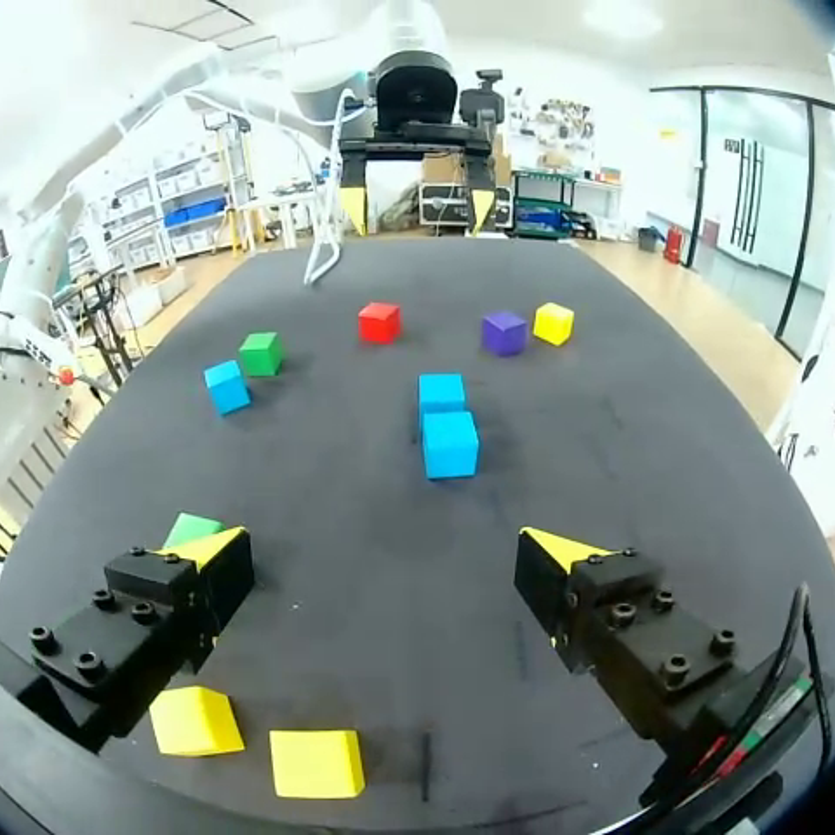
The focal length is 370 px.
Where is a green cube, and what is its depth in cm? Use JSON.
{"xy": [260, 355], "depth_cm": 31.6}
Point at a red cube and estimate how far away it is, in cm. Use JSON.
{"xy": [380, 320], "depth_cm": 34.5}
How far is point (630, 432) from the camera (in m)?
0.244
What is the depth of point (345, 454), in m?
0.248
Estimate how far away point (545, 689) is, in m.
0.120
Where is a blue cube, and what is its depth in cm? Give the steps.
Location: (449, 439)
Endpoints: (448, 413), (453, 478)
Size in pixels = sqrt((453 - 448)^2 + (478 - 413)^2) = 65 px
Actual size ≈ 4.0 cm
Distance from the camera = focal length * actual size / size in pixels = 370 * 4.0 / 65 = 22.8 cm
